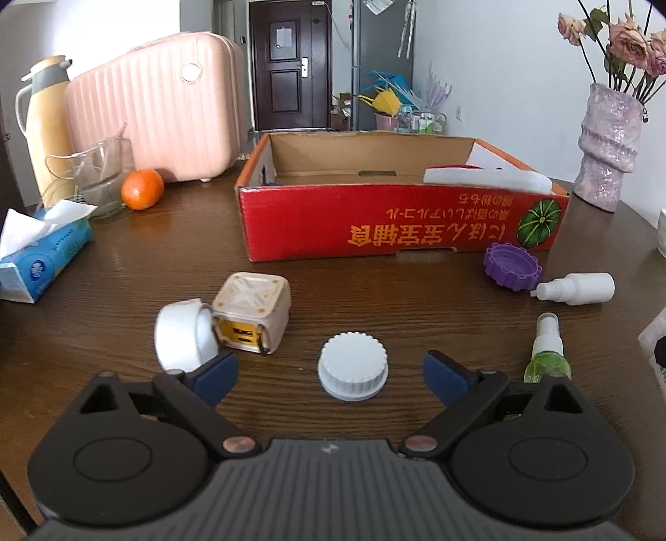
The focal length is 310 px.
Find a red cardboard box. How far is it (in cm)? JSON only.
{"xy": [324, 194], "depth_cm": 23.0}
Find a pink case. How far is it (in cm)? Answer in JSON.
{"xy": [186, 130], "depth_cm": 37.7}
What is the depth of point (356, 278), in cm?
25.2
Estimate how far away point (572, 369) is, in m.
0.167
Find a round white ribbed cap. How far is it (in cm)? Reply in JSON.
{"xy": [352, 368], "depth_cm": 16.4}
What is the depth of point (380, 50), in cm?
226.2
